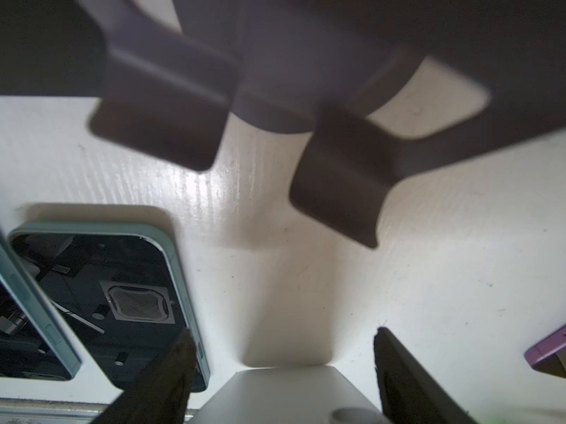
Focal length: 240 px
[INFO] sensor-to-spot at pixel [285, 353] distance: 6.7 inches
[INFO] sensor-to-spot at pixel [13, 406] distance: 8.2 inches
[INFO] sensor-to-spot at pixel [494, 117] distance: 3.5 inches
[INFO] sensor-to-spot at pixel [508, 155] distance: 3.8 inches
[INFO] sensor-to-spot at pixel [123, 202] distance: 4.3 inches
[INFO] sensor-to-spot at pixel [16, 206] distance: 4.3 inches
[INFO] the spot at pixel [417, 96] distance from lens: 3.4 inches
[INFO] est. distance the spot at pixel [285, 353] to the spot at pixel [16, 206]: 6.6 inches
